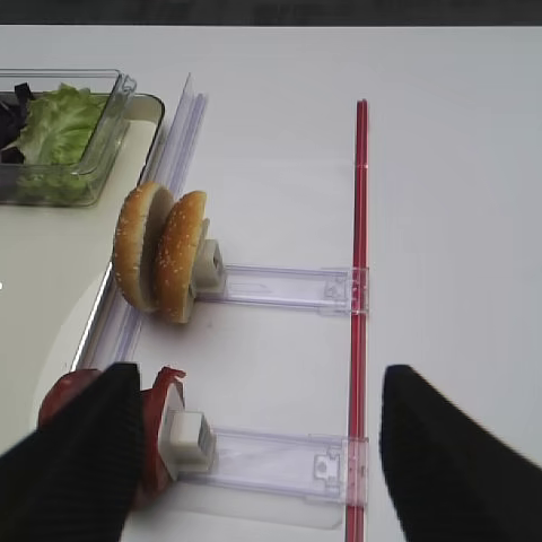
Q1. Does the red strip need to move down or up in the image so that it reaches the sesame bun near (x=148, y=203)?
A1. Up

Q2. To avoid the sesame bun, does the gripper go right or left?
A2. Right

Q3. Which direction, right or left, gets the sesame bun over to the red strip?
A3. Right

